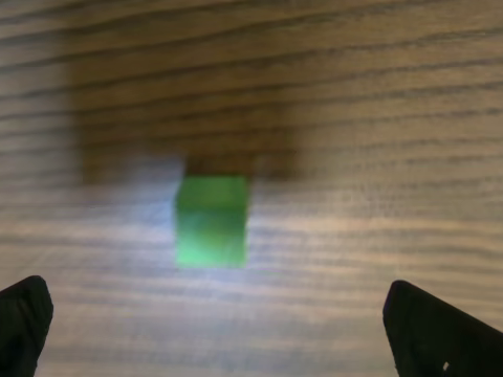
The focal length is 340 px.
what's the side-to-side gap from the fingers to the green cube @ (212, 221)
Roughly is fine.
Around 4 mm left.
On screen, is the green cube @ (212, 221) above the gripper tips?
Yes.
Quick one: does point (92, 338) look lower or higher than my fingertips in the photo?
In the photo, point (92, 338) appears lower than the fingertips.
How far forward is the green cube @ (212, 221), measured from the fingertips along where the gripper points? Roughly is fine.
30 mm in the pointing direction.
